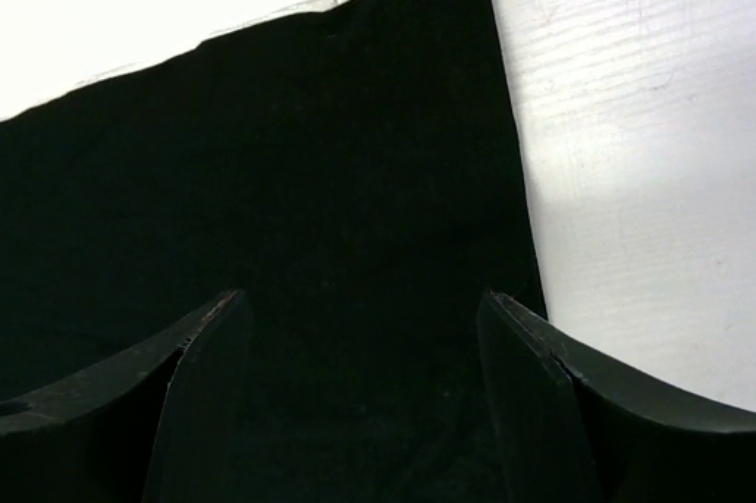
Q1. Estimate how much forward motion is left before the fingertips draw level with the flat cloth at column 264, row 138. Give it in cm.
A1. 8.5 cm forward.

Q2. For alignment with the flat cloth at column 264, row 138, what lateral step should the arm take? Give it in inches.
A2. I'd say 1.4 in to the left.

